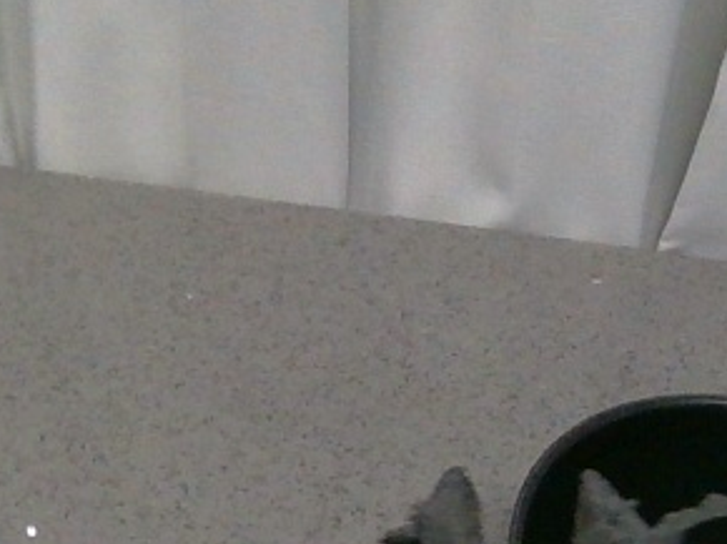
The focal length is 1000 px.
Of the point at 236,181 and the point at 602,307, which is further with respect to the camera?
the point at 236,181

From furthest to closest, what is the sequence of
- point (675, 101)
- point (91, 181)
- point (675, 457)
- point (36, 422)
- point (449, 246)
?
point (91, 181)
point (449, 246)
point (675, 101)
point (36, 422)
point (675, 457)

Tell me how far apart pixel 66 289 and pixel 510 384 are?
0.249m

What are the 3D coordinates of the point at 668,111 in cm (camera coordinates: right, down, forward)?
(17.5, -9.2, 57.0)

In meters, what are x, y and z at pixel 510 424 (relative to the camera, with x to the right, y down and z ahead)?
(0.072, 0.075, 0.482)

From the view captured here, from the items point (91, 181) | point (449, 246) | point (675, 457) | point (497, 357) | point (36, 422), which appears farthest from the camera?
point (91, 181)

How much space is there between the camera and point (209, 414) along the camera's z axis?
480mm

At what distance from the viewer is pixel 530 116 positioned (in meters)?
0.581

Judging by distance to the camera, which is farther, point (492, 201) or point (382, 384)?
point (492, 201)

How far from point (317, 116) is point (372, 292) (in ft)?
0.379

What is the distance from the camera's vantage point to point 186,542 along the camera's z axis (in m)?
0.415

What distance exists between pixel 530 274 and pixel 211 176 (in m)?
0.211

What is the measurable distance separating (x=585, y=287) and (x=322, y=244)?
6.25 inches

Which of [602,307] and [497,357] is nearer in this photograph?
[497,357]

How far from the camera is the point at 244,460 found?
457 millimetres

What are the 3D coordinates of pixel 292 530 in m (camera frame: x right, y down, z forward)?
(-0.030, 0.110, 0.423)

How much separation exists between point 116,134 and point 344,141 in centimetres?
14.6

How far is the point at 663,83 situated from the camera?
55.3 cm

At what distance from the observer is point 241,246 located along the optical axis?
0.601 meters

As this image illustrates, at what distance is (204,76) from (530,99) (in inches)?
7.60

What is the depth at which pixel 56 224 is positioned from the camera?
61.5 cm

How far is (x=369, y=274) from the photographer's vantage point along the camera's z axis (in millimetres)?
584

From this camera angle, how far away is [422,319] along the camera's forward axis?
549 millimetres
